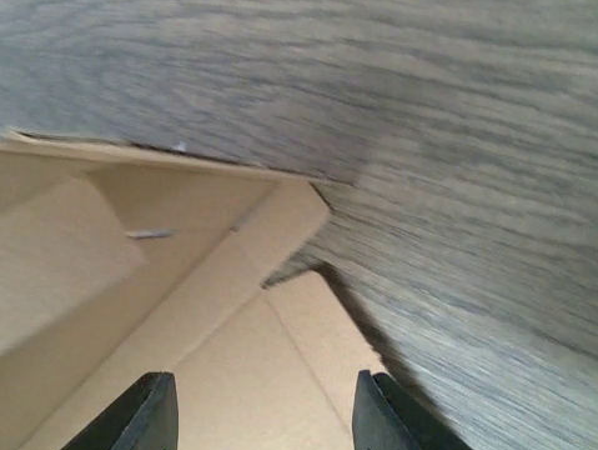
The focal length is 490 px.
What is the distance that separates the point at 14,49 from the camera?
1.090ft

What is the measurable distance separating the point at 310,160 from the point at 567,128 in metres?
0.09

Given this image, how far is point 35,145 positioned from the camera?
0.276ft

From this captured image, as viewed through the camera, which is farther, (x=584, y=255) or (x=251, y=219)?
(x=251, y=219)

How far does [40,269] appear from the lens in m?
0.10

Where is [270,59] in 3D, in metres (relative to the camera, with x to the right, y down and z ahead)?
(-0.013, -0.073, 0.216)

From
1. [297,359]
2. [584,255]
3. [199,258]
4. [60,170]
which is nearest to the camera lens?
[60,170]

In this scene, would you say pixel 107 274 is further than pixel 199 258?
No

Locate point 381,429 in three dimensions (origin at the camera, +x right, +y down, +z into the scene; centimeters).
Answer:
(1.3, 3.4, 8.1)

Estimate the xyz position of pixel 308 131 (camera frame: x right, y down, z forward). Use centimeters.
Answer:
(0.4, -3.8, 20.1)

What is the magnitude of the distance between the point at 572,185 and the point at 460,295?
47 mm

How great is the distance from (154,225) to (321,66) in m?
0.10

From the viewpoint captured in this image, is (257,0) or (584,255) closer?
(584,255)

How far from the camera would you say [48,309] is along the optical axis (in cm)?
9.4

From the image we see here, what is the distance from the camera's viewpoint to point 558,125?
157 mm

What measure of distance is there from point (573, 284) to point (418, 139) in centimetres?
6.7

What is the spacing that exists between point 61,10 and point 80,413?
0.25 meters

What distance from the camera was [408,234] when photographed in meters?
0.17

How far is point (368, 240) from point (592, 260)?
0.226 ft

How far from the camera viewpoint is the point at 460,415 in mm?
160

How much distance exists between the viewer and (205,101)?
0.760 ft

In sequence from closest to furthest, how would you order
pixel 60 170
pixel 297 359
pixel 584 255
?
pixel 60 170 → pixel 584 255 → pixel 297 359

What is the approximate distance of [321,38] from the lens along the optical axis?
203 millimetres
